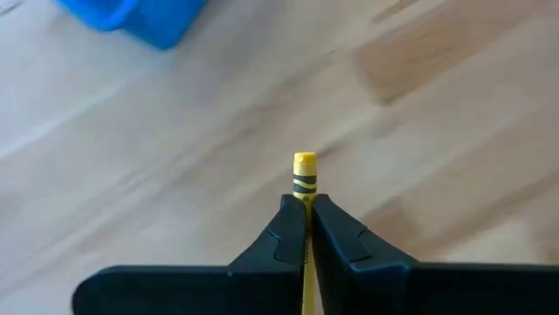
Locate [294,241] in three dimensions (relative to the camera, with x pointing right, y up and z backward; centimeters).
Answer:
(0.3, -2.0, -6.9)

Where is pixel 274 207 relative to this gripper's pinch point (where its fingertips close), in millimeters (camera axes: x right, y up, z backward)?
(-14, -8, -50)

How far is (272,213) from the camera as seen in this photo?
15.9 cm

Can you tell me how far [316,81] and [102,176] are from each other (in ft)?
0.442

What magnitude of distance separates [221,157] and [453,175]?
0.132 metres

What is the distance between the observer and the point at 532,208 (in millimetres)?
157

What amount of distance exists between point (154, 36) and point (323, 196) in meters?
0.103

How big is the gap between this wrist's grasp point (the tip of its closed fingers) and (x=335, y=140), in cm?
6.3

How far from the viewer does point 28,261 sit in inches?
6.23

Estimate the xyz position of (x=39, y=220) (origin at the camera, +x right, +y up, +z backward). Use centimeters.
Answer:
(-13.8, -3.5, -16.0)

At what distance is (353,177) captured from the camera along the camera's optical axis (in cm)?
16.0

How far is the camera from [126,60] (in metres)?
0.166

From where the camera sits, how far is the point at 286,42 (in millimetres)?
166

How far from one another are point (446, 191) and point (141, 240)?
174mm

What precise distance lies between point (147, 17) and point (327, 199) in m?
0.100

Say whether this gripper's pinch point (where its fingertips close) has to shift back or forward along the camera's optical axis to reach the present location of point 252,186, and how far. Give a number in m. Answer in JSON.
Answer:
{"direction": "forward", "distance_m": 0.050}

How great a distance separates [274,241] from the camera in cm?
6.9

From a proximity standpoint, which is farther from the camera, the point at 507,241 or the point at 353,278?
the point at 507,241

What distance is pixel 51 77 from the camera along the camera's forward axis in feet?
0.543

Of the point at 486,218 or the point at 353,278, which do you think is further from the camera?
the point at 486,218

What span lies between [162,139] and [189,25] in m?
0.069

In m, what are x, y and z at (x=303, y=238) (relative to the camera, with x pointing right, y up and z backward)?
(0.006, -0.020, -0.071)

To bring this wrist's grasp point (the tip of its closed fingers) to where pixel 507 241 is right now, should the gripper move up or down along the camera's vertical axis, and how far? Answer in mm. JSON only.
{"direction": "down", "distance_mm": 27}

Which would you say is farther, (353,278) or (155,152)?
(155,152)

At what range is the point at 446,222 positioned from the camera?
0.516 ft
